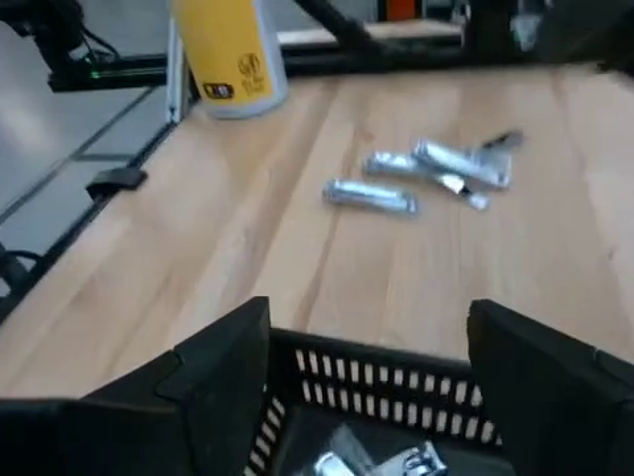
Input: Depth to the spot at pixel (256, 117), please.
(A) 1.007 m
(B) 0.486 m
Output: (B) 0.486 m
Input: Tell which is farther away: the spot at pixel (340, 323) or the spot at pixel (251, 425).
(A) the spot at pixel (340, 323)
(B) the spot at pixel (251, 425)
Output: (A) the spot at pixel (340, 323)
Input: The spot at pixel (495, 234) — depth?
(A) 0.511 m
(B) 0.296 m
Output: (B) 0.296 m
Input: Of the spot at pixel (259, 429) and the spot at pixel (260, 83), which is a longer way from the camera?
(A) the spot at pixel (259, 429)
(B) the spot at pixel (260, 83)
Output: (B) the spot at pixel (260, 83)
Input: At what distance from the camera does the spot at pixel (164, 261) appear?
(A) 0.716 m
(B) 0.488 m
(C) 1.051 m
(D) 0.332 m
Output: (D) 0.332 m
